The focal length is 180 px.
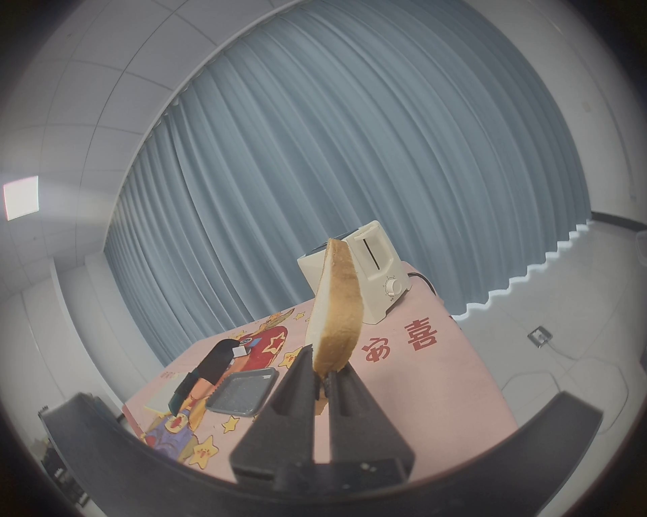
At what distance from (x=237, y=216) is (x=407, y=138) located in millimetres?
1196

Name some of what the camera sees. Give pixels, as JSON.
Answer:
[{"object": "bread", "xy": [334, 307]}]

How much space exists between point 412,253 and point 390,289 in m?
0.778

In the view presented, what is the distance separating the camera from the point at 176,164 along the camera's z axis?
1.111 meters

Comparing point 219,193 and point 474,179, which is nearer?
point 474,179

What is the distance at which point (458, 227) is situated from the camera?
871mm

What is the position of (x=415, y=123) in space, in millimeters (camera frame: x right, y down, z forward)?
(522, -769, 764)

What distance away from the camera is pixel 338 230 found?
102.6 centimetres

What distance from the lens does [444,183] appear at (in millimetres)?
828

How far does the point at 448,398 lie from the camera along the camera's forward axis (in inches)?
4.50

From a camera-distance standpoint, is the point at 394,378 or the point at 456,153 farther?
the point at 456,153

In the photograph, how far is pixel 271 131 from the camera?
0.931 metres

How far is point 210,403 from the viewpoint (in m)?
0.244

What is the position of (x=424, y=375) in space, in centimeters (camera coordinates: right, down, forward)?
(11.1, 13.0, 15.5)

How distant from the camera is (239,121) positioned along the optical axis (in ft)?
3.129

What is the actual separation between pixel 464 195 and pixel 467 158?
22.6 centimetres

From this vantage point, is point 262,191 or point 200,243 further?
point 200,243

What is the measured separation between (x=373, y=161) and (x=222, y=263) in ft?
4.023
